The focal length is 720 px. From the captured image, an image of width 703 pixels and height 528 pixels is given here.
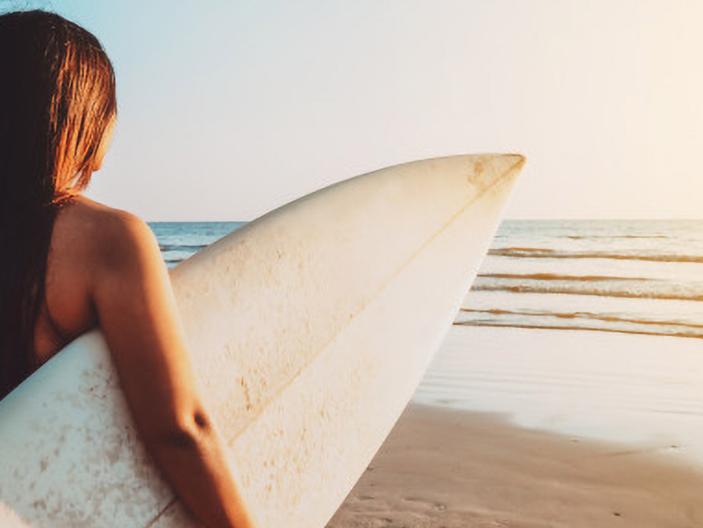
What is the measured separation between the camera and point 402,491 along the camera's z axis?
139 inches

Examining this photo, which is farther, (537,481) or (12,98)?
(537,481)

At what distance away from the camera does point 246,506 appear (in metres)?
1.25

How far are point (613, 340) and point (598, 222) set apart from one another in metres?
50.9

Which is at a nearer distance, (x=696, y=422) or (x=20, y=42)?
(x=20, y=42)

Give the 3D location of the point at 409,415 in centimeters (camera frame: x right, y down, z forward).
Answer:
(41, 106, 498)

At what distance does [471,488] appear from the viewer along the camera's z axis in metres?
3.59

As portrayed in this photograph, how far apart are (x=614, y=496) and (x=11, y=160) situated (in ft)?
10.4

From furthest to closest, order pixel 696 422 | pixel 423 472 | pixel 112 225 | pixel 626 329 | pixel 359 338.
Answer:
1. pixel 626 329
2. pixel 696 422
3. pixel 423 472
4. pixel 359 338
5. pixel 112 225

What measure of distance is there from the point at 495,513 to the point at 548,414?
1896 mm

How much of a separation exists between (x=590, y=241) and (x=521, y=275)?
15.2 meters

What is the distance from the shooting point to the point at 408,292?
2.16m

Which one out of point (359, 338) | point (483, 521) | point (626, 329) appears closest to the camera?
point (359, 338)

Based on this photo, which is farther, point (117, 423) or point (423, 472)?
point (423, 472)

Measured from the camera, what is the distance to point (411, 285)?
7.13 feet

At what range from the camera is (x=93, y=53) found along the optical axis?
4.36 ft

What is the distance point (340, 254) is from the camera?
203 cm

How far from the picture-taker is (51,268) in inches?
47.4

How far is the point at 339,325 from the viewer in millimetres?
1924

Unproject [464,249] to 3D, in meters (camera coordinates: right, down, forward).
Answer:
(0.37, -0.05, 2.38)

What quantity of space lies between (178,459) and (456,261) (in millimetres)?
1354

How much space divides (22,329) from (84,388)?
150mm

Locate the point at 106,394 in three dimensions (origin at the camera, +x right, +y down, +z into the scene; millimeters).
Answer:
(-451, 242, 1354)
